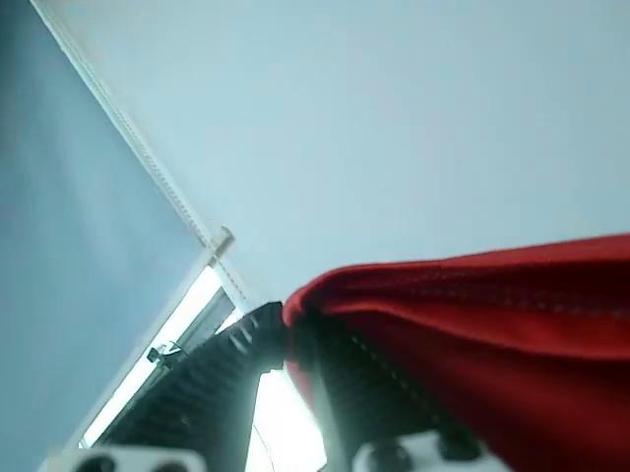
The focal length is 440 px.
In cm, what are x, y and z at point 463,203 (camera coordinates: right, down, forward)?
(18.8, -4.2, 55.9)

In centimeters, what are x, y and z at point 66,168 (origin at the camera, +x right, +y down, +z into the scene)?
(-55.4, -15.3, 100.1)

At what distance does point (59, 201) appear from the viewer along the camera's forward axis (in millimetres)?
1035

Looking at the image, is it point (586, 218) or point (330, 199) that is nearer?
point (586, 218)

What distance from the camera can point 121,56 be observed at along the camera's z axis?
0.835 m

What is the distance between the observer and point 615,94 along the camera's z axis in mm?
448

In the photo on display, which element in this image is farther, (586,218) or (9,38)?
(9,38)

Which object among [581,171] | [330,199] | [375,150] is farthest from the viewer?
[330,199]

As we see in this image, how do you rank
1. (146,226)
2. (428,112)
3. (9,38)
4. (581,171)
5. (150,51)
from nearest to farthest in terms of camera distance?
(581,171)
(428,112)
(150,51)
(146,226)
(9,38)

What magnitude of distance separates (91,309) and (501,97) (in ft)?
3.205

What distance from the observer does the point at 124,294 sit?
0.990 metres

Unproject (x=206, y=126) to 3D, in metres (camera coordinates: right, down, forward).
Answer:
(-0.184, -0.191, 0.767)

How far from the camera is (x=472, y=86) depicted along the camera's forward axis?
51.9 cm

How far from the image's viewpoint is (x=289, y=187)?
70.2 centimetres

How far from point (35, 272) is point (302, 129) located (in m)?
0.872

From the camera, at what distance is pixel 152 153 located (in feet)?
2.808

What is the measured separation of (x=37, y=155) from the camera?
1.038 m

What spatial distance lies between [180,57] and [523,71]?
1.778ft

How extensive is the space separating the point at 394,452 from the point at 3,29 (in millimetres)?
1288

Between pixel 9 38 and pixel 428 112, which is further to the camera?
pixel 9 38

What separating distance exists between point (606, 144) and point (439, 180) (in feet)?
0.591

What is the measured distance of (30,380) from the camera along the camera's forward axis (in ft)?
4.070

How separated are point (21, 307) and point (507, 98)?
1262 mm
